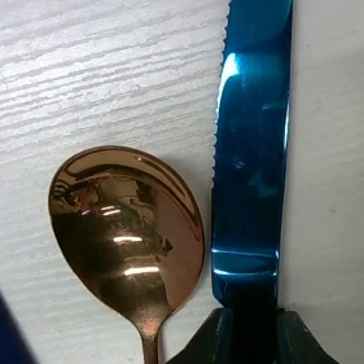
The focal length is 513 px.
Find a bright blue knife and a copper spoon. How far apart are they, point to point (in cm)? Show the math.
Bright blue knife: at (251, 110), depth ≈ 13.6 cm
Copper spoon: at (127, 234), depth ≈ 12.1 cm
Offset across the image ≈ 4.4 cm
Depth offset = 13.6 - 12.1 = 1.5 cm
Total distance = √(offset across the image² + depth offset²) = √(4.4² + 1.5²) = 4.6 cm
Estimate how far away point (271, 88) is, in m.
0.134
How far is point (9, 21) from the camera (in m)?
0.135
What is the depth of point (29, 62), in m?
0.138
